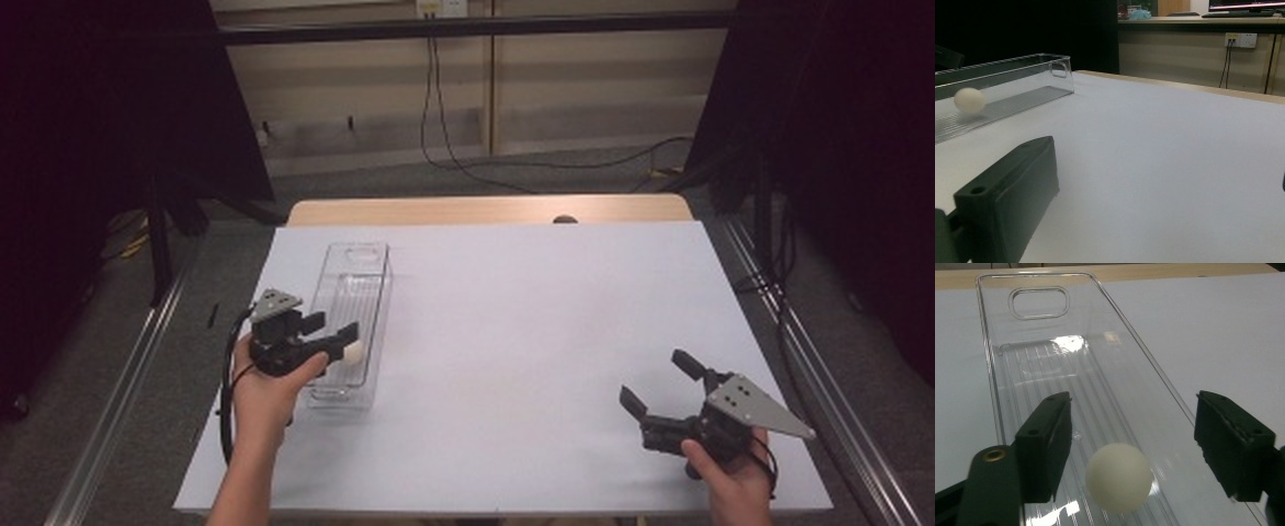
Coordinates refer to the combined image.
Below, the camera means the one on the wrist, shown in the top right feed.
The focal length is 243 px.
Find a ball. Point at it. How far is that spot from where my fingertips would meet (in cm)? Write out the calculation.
Where the fingertips would meet: at (1166, 143), depth ≈ 11.2 cm
Ball: at (969, 99), depth ≈ 34.4 cm
Forward = object depth - fingertip depth = 34.4 - 11.2 = 23.2 cm
Right of the fingertips ≈ -26.4 cm
Down from the fingertips ≈ -4.8 cm
Total distance = √(forward² + right² + down²) = √(23.2² + (-26.4)² + (-4.8)²) = 35.5 cm
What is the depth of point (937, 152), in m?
0.308
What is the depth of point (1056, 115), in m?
0.398
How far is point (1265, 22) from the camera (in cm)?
128.1
